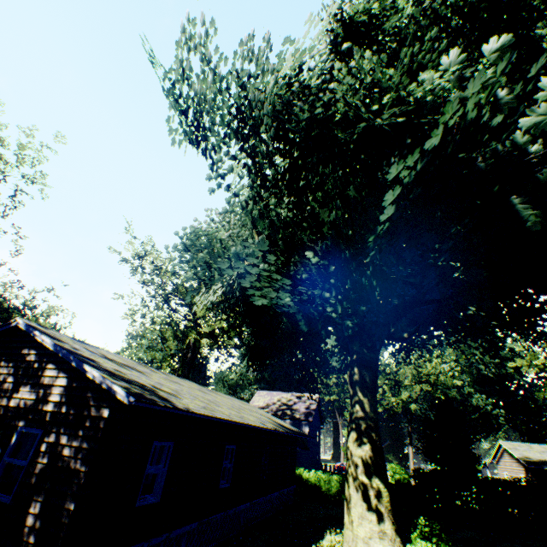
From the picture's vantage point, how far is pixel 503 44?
18.1 ft

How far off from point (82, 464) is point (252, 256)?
968 cm

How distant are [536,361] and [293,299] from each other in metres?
53.0

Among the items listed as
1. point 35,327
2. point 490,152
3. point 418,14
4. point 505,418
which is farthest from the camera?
point 505,418

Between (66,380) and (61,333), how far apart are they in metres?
3.54

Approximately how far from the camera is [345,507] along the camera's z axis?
11641 mm

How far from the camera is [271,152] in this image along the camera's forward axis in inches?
399

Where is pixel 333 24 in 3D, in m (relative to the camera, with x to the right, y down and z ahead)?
(2.05, -8.46, 9.29)

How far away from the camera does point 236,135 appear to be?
9078 millimetres

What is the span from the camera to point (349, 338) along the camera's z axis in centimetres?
1527

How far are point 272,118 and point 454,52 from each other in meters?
5.86

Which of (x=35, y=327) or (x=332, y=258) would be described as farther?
(x=35, y=327)

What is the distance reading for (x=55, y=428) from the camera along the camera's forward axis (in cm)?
750

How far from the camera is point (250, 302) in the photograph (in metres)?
17.4

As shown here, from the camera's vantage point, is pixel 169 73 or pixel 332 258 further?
pixel 169 73

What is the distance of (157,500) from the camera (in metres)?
8.52

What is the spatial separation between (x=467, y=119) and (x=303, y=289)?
292 inches

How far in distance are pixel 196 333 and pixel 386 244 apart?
2467cm

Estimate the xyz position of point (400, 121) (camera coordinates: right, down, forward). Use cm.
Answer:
(320, -382, 689)

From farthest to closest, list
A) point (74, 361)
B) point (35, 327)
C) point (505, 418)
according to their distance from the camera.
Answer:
point (505, 418) > point (35, 327) > point (74, 361)

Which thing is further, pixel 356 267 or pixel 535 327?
pixel 535 327

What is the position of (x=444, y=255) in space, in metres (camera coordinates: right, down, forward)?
(4.41, -0.45, 7.07)

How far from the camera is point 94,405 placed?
7492 millimetres
